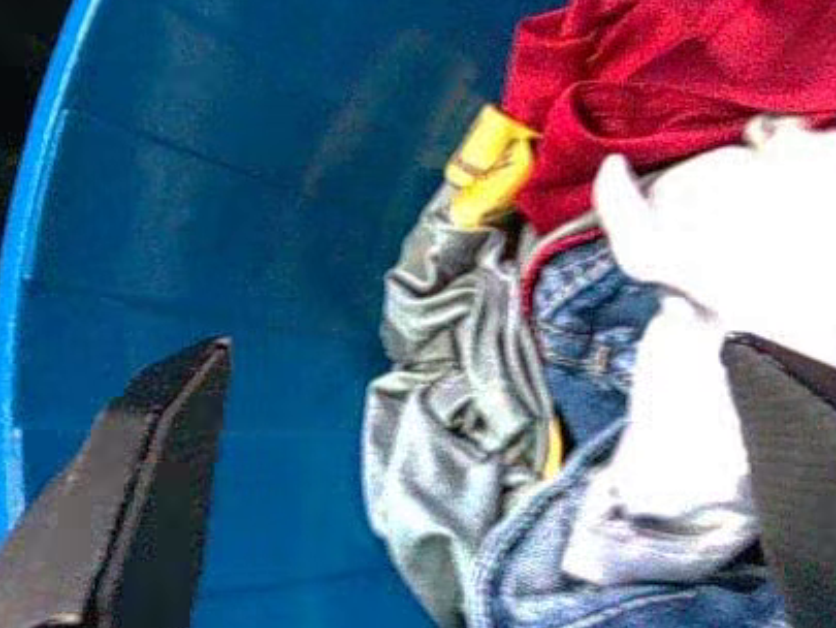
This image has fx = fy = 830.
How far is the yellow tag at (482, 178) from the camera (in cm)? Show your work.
Physical span: about 4.1 cm
Edges: (454, 224), (516, 123)
Span in pixels = sqrt((516 - 454)^2 + (224 - 123)^2) = 119 px
Distance = focal length * physical span / span in pixels = 830 * 4.1 / 119 = 28.6 cm
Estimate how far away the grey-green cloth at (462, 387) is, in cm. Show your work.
Physical span: about 13.1 cm
Edges: (430, 613), (485, 227)
Span in pixels = sqrt((485 - 430)^2 + (613 - 227)^2) = 390 px
Distance = focal length * physical span / span in pixels = 830 * 13.1 / 390 = 27.9 cm
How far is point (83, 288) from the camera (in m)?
0.243
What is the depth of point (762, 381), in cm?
10.6
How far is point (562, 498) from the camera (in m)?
0.228
